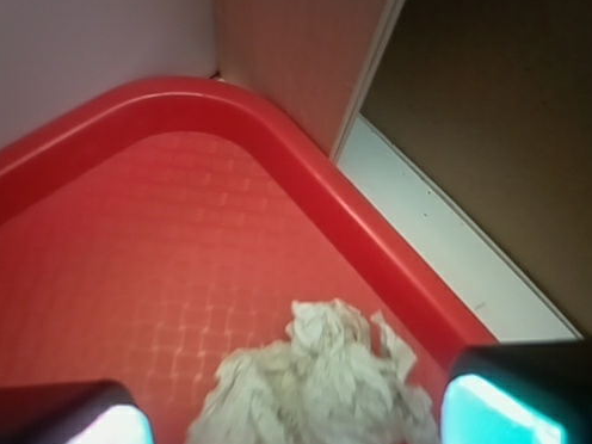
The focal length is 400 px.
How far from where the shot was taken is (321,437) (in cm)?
11.4

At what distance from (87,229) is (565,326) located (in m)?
0.204

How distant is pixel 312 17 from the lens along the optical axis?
0.129 metres

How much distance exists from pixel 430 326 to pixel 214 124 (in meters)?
0.124

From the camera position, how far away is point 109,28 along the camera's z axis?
0.148 metres

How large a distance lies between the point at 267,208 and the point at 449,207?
3.23 inches

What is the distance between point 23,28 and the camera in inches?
4.98

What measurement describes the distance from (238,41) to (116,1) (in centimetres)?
4.9

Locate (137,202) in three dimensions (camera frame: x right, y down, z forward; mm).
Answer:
(-66, -8, 164)

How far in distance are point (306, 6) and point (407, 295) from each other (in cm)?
10.5

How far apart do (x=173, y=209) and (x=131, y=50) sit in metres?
0.067

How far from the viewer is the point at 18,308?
140mm

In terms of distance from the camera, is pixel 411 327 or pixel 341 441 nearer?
pixel 341 441

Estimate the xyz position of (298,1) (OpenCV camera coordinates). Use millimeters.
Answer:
(1, -71, 129)

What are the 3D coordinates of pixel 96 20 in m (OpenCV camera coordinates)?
(-0.073, -0.074, 0.142)

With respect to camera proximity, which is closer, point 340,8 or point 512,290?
point 340,8

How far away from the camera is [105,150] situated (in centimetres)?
16.8

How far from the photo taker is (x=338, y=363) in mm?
119

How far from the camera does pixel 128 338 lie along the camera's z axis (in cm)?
14.0

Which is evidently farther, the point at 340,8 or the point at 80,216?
the point at 80,216

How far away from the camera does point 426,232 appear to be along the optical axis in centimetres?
17.1
